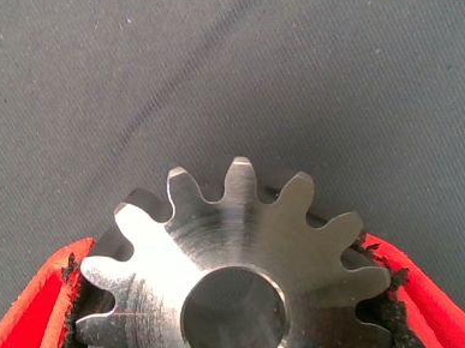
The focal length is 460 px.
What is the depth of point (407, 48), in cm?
13.7
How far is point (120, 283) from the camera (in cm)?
7.1
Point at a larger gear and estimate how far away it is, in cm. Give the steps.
Pixel: (237, 312)
Edges: (106, 291), (382, 291)
Span in the image = 382 − 106 = 276 px
Actual span ≈ 4.3 cm
Depth = focal length × actual span ÷ span in the image = 460 × 4.3 ÷ 276 = 7.2 cm
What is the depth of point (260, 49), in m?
0.138
